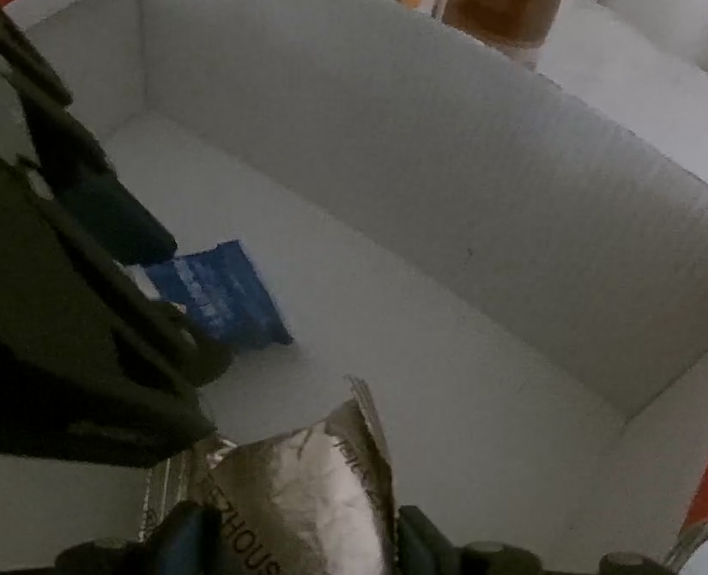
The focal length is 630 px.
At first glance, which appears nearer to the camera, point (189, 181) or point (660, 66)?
point (189, 181)

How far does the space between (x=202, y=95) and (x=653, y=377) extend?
0.208 m

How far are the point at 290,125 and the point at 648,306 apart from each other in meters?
0.145

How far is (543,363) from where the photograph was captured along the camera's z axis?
23.6 centimetres

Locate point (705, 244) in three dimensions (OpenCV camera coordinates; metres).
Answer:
(0.104, -0.015, 0.171)

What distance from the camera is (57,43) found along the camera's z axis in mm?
227

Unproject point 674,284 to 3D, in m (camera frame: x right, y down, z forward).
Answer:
(0.101, -0.003, 0.185)

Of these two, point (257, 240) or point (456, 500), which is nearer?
point (456, 500)

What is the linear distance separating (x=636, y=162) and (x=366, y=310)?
0.112m

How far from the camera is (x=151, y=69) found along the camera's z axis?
26.2cm

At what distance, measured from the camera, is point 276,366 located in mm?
220

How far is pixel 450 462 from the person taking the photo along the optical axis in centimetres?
21.0

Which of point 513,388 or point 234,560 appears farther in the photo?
point 513,388

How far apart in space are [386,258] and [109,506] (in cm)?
13.7

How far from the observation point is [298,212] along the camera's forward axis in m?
0.258

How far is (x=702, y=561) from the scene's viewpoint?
0.671ft

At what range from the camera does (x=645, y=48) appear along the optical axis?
0.402 m

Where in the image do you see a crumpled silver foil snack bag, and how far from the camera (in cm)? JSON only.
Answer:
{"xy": [308, 521], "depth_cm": 11.2}
